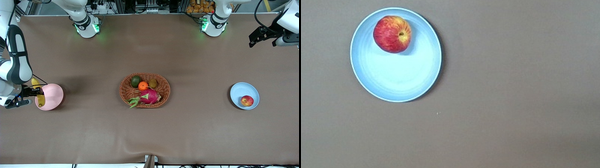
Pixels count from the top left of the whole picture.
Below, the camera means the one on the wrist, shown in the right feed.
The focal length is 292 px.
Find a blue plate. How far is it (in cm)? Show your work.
Pixel: (410, 72)
Edge pixels: (395, 7), (395, 102)
Apparent size = 102 - 7 = 95 px
Actual size ≈ 20.0 cm
Depth = focal length * actual size / apparent size = 292 * 20.0 / 95 = 61.5 cm
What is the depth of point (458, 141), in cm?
66.3
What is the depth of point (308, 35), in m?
0.643
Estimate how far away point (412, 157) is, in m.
0.675
